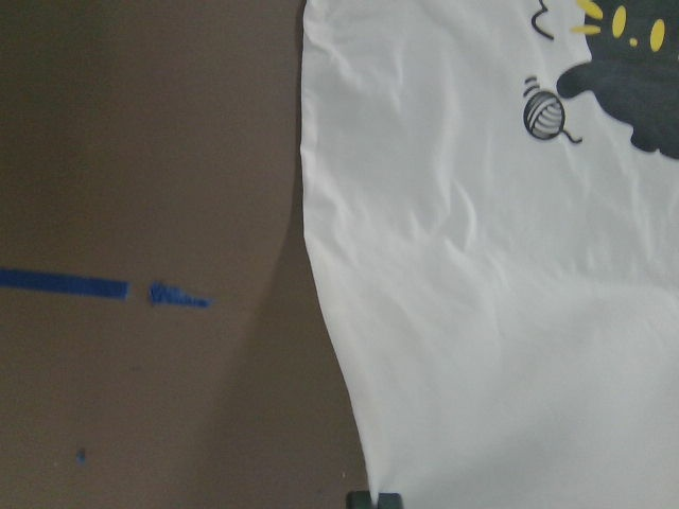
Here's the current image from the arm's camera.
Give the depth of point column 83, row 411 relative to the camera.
Approx. 28.4 cm.
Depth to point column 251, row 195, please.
Approx. 29.2 cm.
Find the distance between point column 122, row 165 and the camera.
Approx. 27.8 cm.
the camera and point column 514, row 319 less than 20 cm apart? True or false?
False.
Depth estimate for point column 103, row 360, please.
Approx. 28.4 cm.
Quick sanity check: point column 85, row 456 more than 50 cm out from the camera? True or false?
False.
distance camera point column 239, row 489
Approx. 30.5 cm.
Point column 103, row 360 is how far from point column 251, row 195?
Approx. 12.8 cm.
